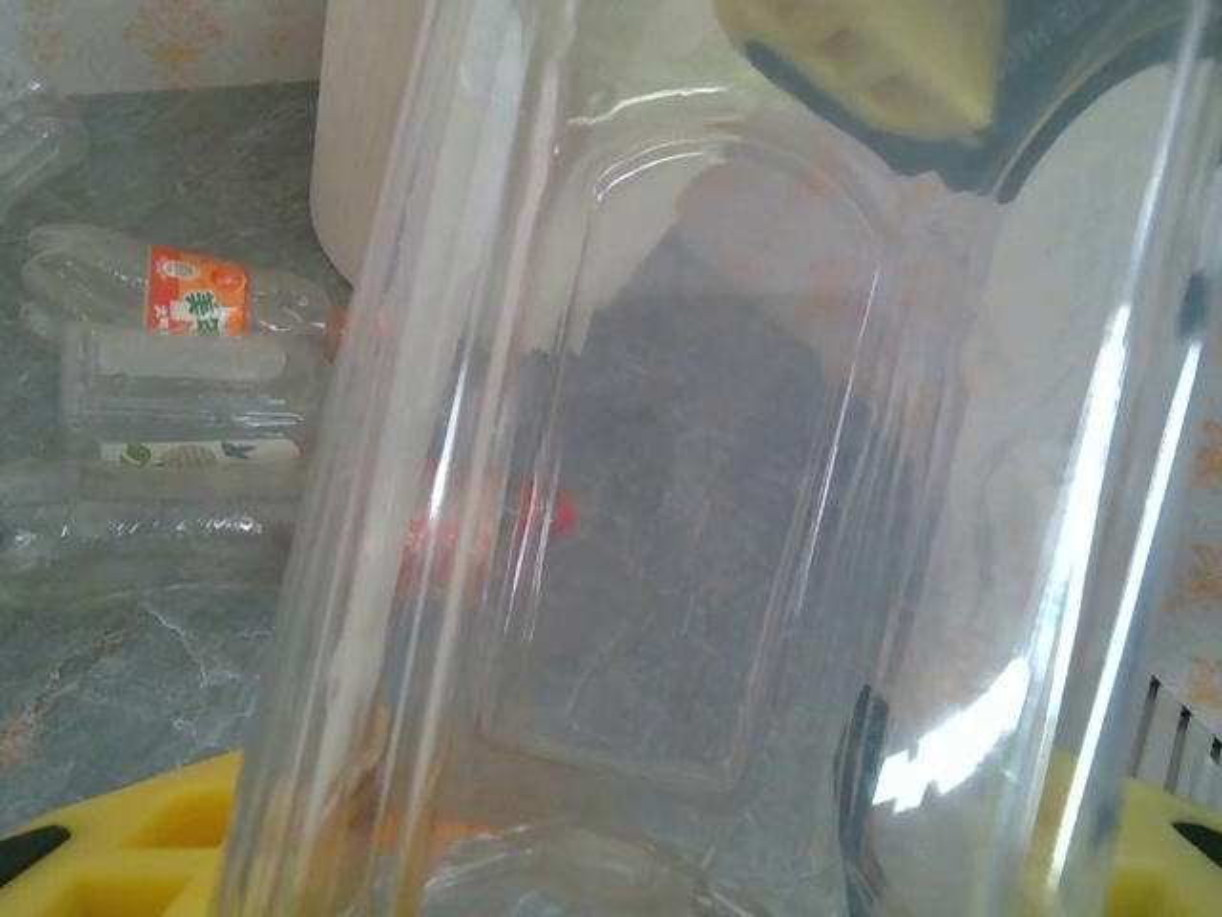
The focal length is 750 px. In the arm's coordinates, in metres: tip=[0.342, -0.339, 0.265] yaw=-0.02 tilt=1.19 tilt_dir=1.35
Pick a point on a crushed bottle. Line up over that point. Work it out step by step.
Crushed bottle: pixel (96, 276)
Where the gripper would land: below the picture
Error right in the picture ~ -0.157 m
Error up in the picture ~ 0.235 m
Picture right, in the arm's axes = (cos(yaw), sin(yaw)) = (cos(-0.02), sin(-0.02)) = (1.000, -0.020)
Picture up, in the arm's axes = (-sin(yaw), cos(yaw)) = (0.020, 1.000)
Move = error right * picture right + error up * picture up = -0.157 * (1.000, -0.020) + 0.235 * (0.020, 1.000) = (-0.152, 0.238) m
Goal = tip + move = (0.342, -0.339) + (-0.152, 0.238) = (0.190, -0.101) m
Length of the move = sqrt((-0.152)**2 + 0.238**2) = 0.282 m
Lined up before moving (within 0.02 m)? 0.282 >= 0.02, so no
